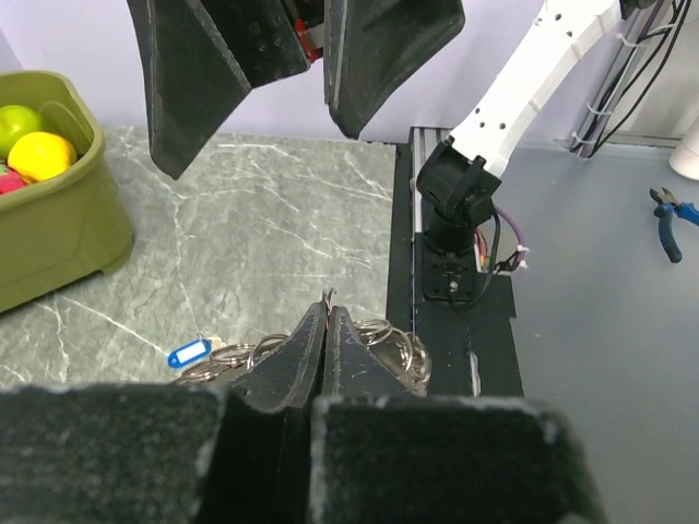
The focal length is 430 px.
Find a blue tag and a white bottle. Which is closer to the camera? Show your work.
Blue tag: at (194, 349), depth: about 48.2 cm
White bottle: at (685, 155), depth: about 69.3 cm
Comparison: 48.2 < 69.3
Answer: blue tag
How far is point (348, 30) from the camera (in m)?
0.125
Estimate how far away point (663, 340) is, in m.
0.500
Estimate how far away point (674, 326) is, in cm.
51.3
